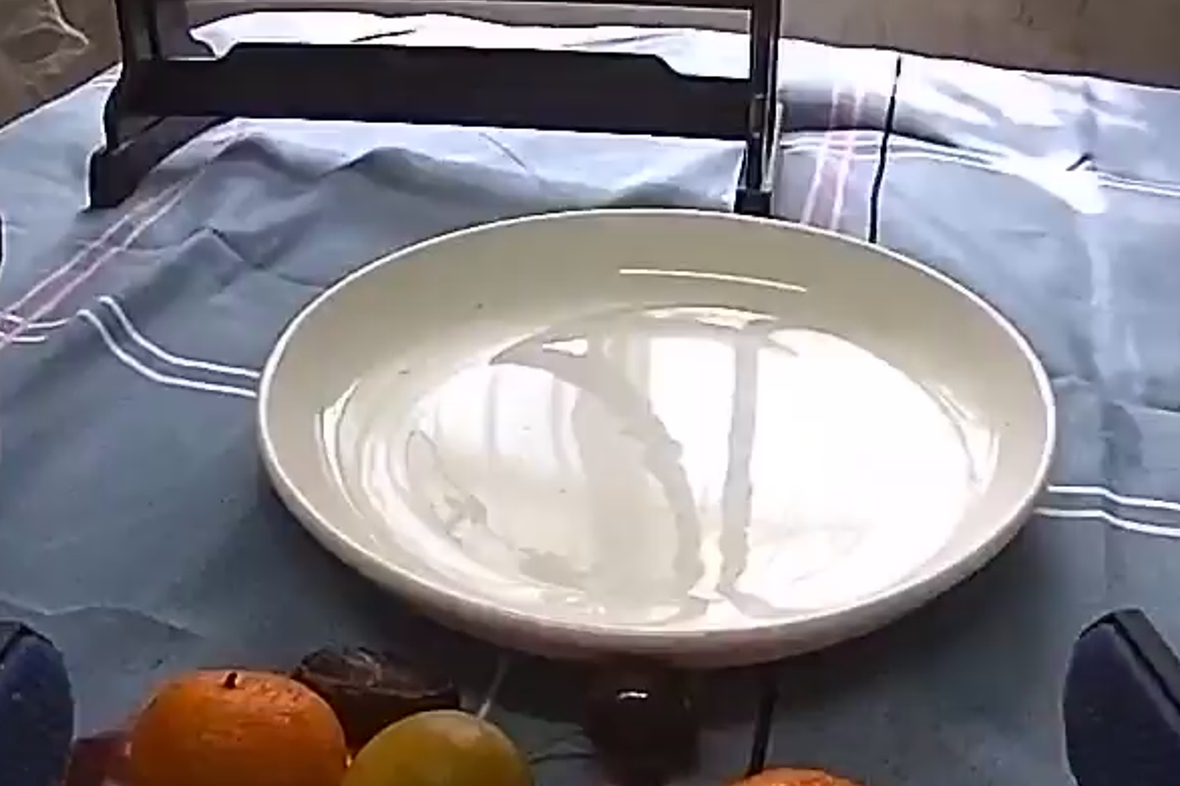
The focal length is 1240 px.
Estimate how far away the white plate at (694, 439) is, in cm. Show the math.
True size: about 24.2 cm
Edges: (258, 408), (1048, 463)
Size in the image = sqrt((1048 - 258)^2 + (463 - 408)^2) = 792 px
Depth = focal length * true size / size in the image = 1240 * 24.2 / 792 = 37.9 cm
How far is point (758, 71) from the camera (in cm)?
58.7
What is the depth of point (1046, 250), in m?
0.550
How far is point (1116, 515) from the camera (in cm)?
37.0
